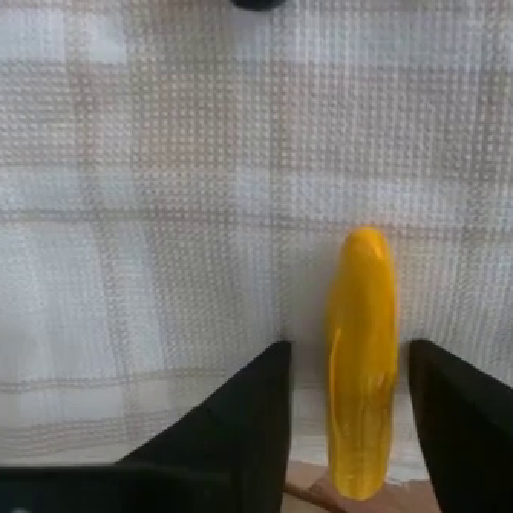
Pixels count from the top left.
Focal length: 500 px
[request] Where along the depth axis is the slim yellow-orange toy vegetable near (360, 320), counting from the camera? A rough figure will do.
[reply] 10 cm.
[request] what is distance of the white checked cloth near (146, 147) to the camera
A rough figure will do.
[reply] 9 cm.
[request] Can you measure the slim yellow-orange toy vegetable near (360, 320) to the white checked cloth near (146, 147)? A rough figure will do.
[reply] 5 cm.
